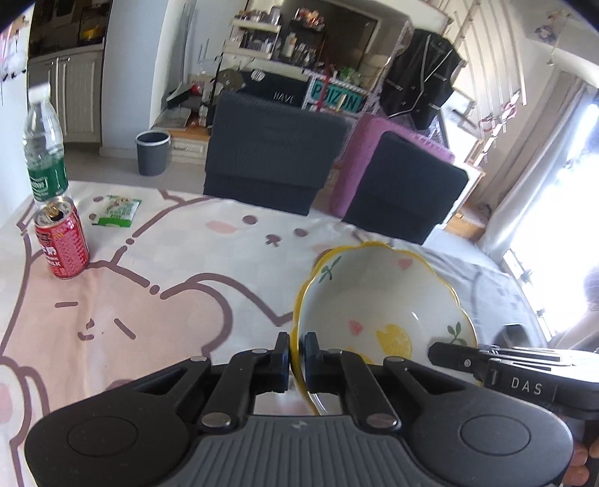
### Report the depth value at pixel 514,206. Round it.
Its depth is about 2.1 metres.

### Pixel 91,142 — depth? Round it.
Somewhere near 1.6 metres.

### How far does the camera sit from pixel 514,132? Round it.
Somewhere near 2.0 metres.

